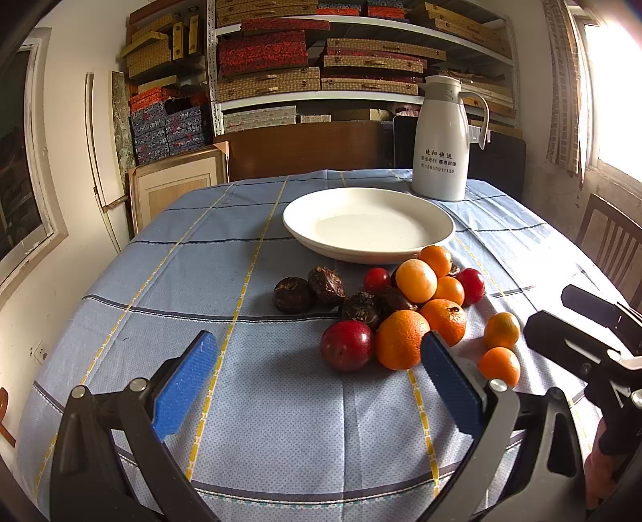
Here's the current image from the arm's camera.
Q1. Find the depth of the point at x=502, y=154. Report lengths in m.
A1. 1.079 metres.

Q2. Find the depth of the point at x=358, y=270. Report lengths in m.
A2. 0.297 metres.

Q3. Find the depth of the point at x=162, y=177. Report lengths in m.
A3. 1.115 metres.

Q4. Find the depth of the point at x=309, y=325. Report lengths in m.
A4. 0.228 metres.

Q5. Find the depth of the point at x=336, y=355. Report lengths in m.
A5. 0.171 metres.

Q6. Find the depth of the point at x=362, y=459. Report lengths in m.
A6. 0.119 metres.

